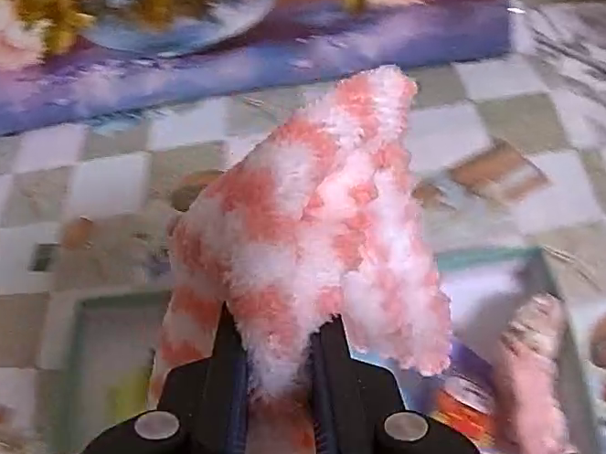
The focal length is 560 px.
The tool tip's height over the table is 0.20m.
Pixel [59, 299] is 0.00m above the table.
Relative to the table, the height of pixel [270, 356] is 0.22m.
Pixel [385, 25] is 0.04m above the table.
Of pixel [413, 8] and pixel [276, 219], pixel [276, 219] is higher.
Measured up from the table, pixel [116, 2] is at 0.10m.
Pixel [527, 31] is 0.00m above the table.
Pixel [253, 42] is 0.04m above the table.
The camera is 0.32m above the table.
